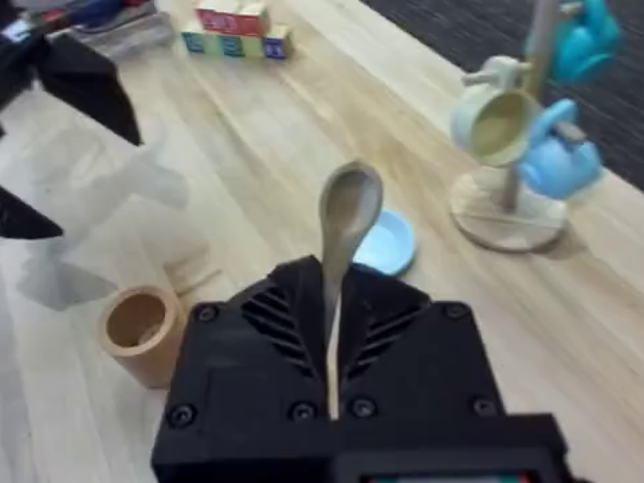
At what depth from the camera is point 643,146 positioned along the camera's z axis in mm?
1647

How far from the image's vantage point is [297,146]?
21.15 inches

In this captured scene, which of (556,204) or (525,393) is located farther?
(556,204)

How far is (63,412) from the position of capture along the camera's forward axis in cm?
38.4

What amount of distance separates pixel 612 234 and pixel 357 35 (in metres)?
0.41

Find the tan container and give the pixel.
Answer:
(140, 333)

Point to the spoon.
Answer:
(345, 220)

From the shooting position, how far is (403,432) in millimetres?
100

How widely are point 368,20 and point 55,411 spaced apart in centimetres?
59.2

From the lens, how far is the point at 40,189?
21.38 inches

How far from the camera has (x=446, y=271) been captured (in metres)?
0.42

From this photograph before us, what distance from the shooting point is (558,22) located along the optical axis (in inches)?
12.04

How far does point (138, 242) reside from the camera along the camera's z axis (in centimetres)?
48.1

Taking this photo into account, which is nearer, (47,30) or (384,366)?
(384,366)

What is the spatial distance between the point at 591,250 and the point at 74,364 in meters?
0.44

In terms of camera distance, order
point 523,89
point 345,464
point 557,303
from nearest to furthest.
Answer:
point 345,464 → point 523,89 → point 557,303

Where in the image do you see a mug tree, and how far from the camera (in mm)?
(515, 134), 348 mm

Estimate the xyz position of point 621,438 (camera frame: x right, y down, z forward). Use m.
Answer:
(0.198, 0.130, 0.324)

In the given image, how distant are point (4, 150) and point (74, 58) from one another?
0.26m

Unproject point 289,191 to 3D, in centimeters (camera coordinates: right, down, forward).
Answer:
(-3.3, -5.1, 49.8)
